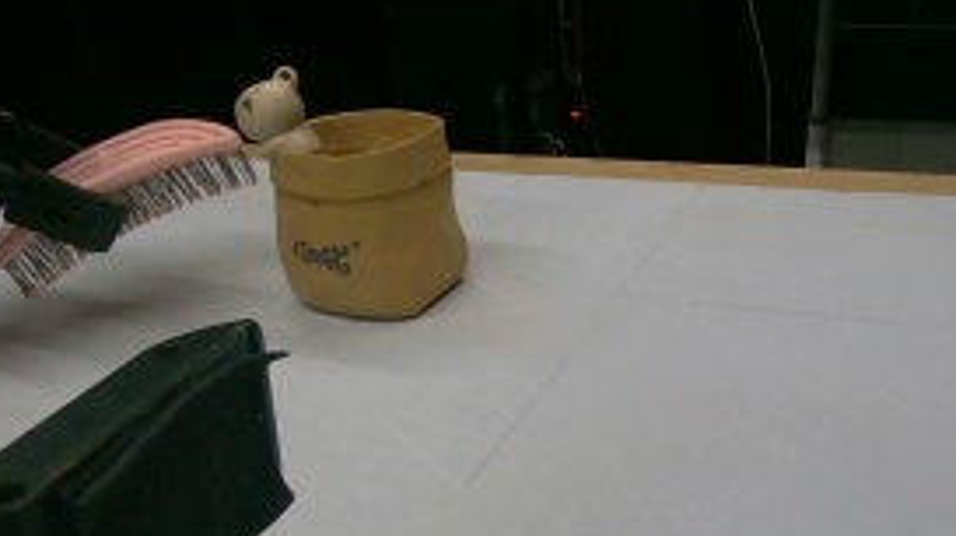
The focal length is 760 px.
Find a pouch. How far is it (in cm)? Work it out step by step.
Pixel: (365, 211)
Endpoints: (279, 231), (452, 203)
Span in the image = √((452 − 279)² + (231 − 203)²) = 175 px
Real span ≈ 7.6 cm
Distance from the camera = focal length × real span / span in the image = 760 × 7.6 / 175 = 33.0 cm
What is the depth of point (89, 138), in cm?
130.4
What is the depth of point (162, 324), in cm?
35.5
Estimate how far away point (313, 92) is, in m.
1.55
